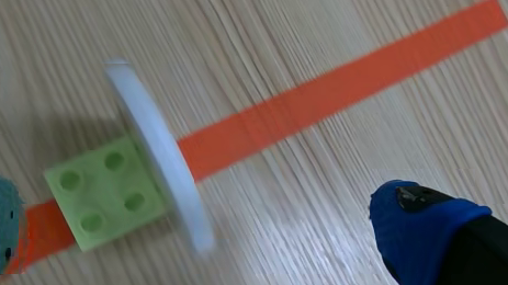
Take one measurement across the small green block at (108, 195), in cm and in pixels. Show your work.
Actual span ≈ 3.3 cm
Edges: (88, 151), (126, 234)
Span in pixels = √((126 − 88)² + (234 − 151)²) = 91 px
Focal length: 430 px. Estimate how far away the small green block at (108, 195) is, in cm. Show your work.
Distance from the camera = focal length × actual span / span in pixels = 430 × 3.3 / 91 = 15.6 cm
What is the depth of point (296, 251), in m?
0.189
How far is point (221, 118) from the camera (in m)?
0.190
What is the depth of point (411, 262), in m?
0.097
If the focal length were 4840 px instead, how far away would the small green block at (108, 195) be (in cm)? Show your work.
Distance from the camera = focal length × actual span / span in pixels = 4840 × 3.3 / 91 = 175.5 cm
